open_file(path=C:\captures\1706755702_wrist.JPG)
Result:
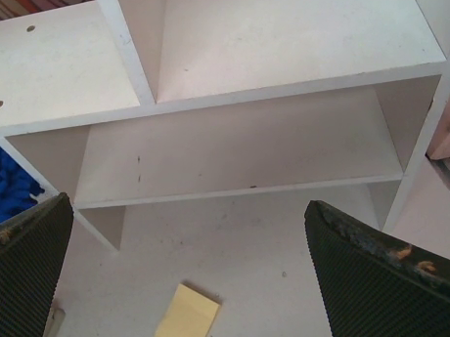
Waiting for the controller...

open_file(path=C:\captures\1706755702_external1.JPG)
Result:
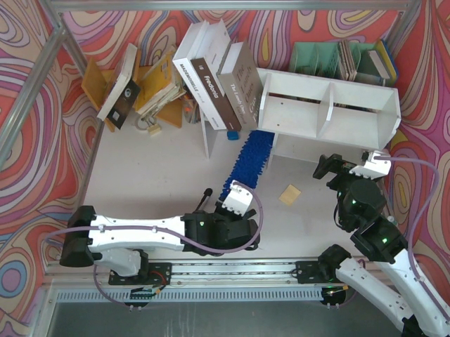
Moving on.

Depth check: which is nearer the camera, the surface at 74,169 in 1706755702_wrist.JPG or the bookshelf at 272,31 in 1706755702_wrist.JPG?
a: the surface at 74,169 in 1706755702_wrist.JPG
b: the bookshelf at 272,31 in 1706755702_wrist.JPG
b
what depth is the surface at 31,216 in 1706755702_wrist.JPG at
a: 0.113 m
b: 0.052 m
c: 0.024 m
a
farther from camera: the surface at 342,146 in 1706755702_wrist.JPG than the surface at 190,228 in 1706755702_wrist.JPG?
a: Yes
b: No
b
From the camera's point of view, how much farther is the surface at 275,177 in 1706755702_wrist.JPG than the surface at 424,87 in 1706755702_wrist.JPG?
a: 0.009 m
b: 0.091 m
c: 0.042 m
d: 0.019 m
b
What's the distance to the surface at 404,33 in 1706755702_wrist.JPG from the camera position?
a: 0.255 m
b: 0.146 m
a
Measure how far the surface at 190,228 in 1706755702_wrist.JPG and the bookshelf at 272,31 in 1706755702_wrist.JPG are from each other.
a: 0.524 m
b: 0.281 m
b
